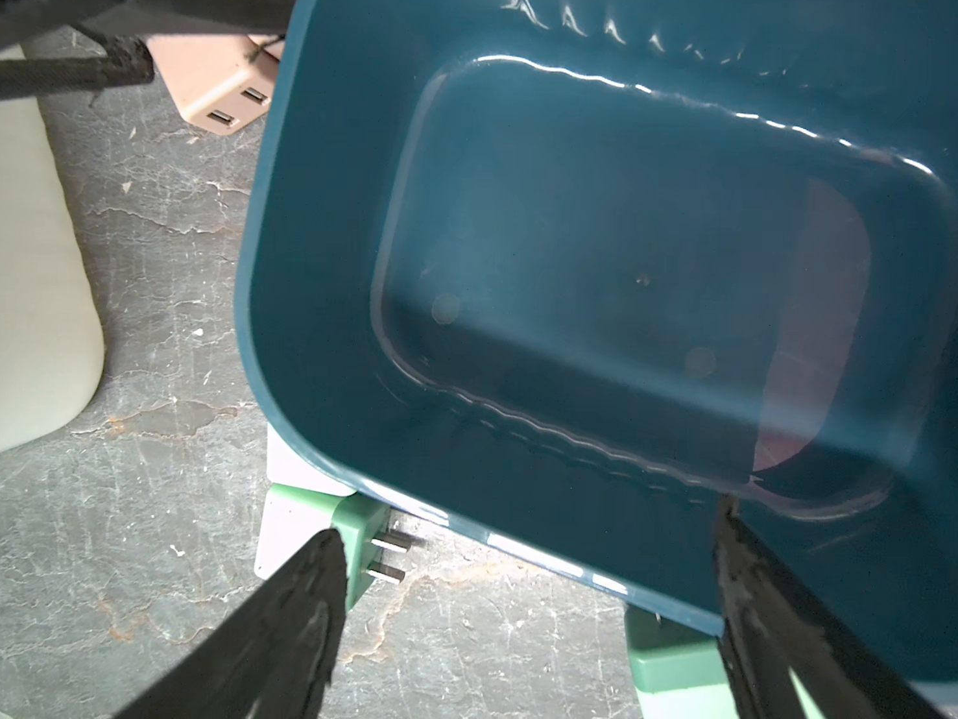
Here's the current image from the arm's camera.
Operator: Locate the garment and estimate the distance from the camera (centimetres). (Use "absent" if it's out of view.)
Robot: absent
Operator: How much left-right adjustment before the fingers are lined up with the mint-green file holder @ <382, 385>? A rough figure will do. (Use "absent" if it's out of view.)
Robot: absent
